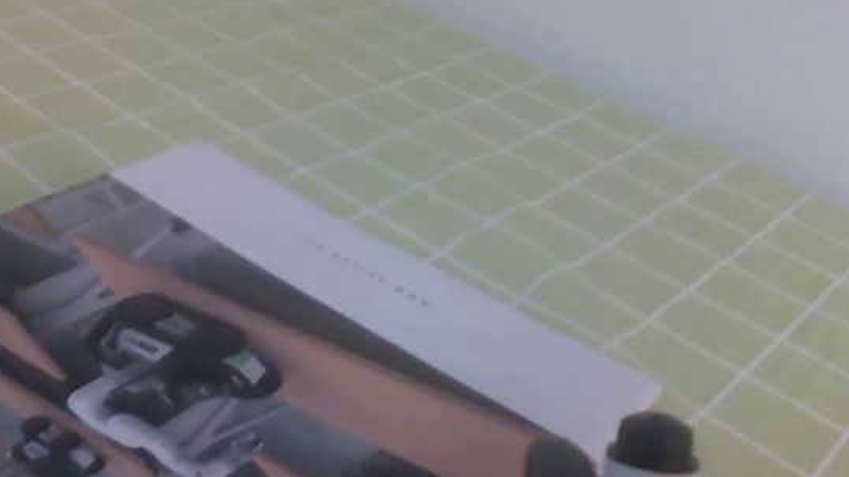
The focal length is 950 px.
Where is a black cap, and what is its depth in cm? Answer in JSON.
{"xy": [653, 441], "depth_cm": 16.9}
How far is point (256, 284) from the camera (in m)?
0.319
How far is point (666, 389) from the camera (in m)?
0.414
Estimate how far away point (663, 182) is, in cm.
56.8
